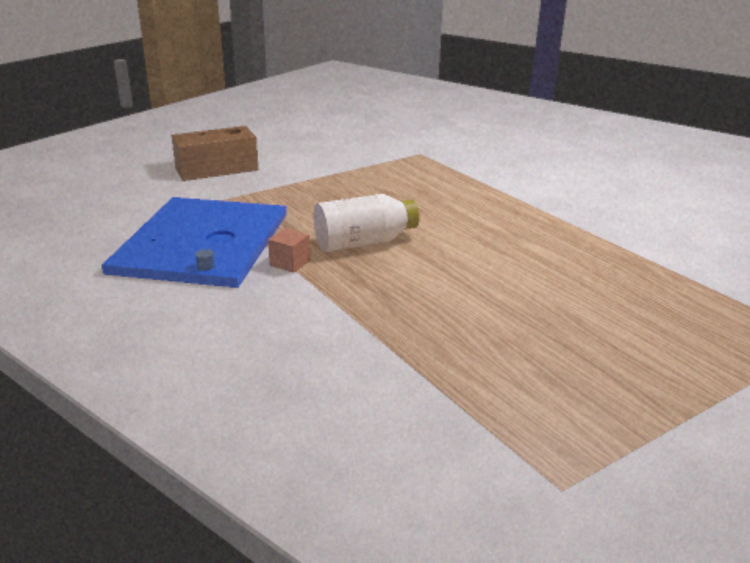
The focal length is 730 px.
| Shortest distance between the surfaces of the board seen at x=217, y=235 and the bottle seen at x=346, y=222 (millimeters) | 46 mm |
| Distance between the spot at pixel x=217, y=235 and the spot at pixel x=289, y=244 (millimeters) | 106 mm |
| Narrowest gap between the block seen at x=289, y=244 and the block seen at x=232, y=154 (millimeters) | 239 mm |
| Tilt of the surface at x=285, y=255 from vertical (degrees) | 0 degrees |
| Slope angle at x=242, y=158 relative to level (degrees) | 90 degrees |
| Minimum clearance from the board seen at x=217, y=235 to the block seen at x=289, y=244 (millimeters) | 16 mm |
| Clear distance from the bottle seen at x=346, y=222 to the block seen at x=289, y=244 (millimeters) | 18 mm |
